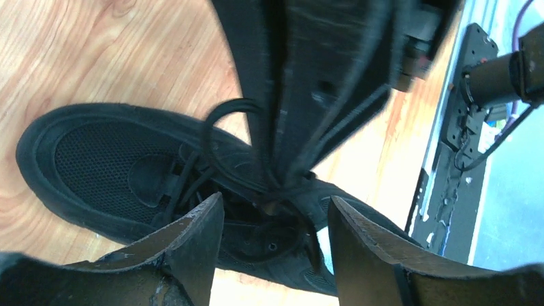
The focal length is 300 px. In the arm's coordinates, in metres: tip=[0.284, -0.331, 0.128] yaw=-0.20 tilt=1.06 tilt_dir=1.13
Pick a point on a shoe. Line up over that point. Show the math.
Shoe: at (121, 165)
Going straight down, the gripper lands at: (275, 200)
Offset right in the image: about -0.074 m
Offset up in the image: about 0.018 m
Image right, in the arm's axes = (cos(yaw), sin(yaw)) = (cos(-0.20), sin(-0.20)) = (0.980, -0.199)
Image up, in the arm's axes = (-sin(yaw), cos(yaw)) = (0.199, 0.980)
Move = offset right * image right + offset up * image up = -0.074 * (0.980, -0.199) + 0.018 * (0.199, 0.980) = (-0.069, 0.032) m
New position = tip + move = (0.284, -0.331) + (-0.069, 0.032) = (0.215, -0.299) m
Length of the move = sqrt((-0.069)^2 + 0.032^2) = 0.076 m
Lined up before the move (within 0.02 m)? 0.076 >= 0.02, so no
